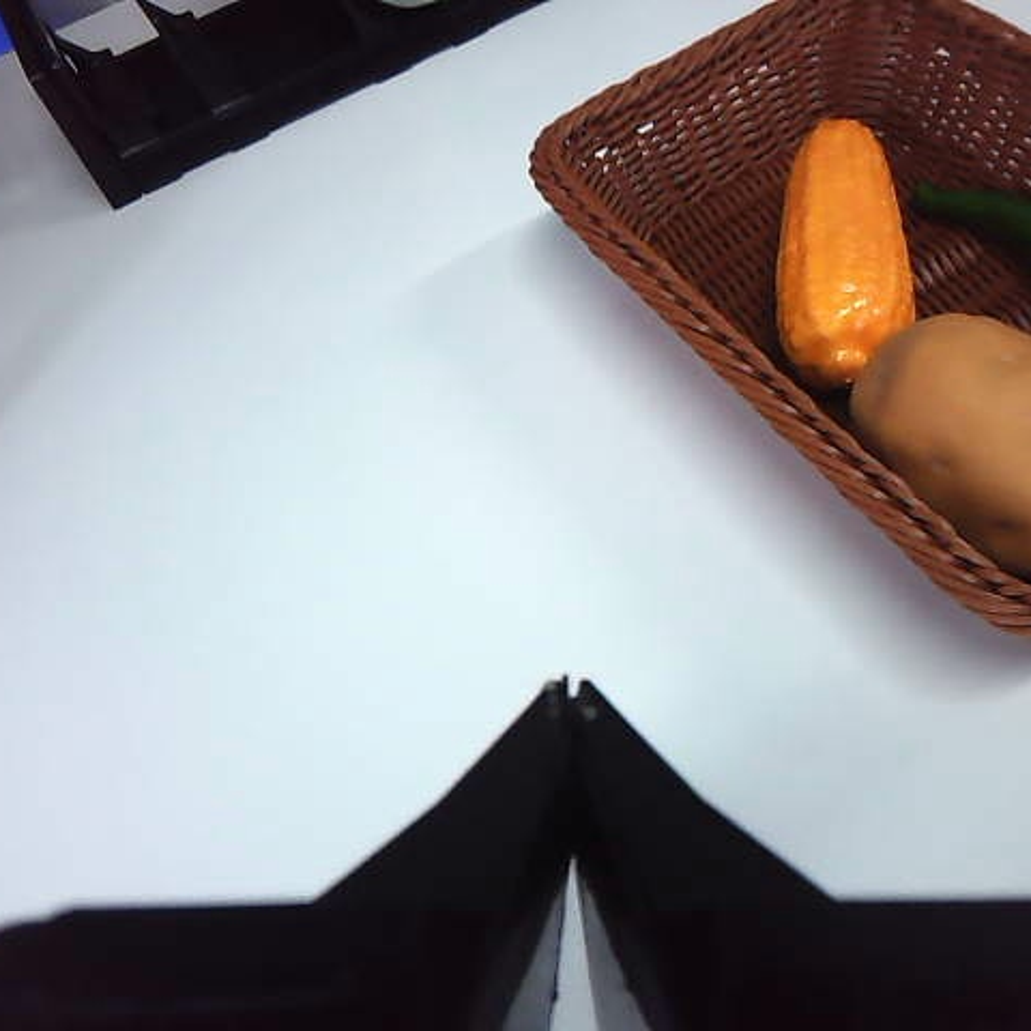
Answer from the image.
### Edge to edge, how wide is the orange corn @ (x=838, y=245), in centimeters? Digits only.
4.7

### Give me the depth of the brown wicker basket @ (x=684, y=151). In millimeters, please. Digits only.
426

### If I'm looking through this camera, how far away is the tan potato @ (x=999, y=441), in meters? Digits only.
0.286

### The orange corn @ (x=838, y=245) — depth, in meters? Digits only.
0.356

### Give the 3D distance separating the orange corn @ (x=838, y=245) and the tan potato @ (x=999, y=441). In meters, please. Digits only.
0.108

